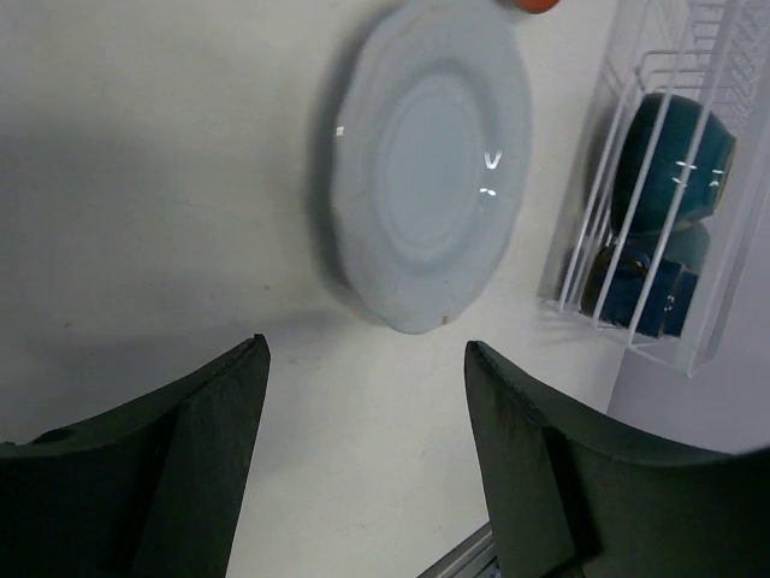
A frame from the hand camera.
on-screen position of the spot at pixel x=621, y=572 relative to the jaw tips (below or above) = below
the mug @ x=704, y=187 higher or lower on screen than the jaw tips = higher
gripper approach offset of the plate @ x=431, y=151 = 118 mm
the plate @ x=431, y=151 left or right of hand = right
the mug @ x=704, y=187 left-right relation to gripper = right
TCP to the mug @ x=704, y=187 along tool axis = 208 mm
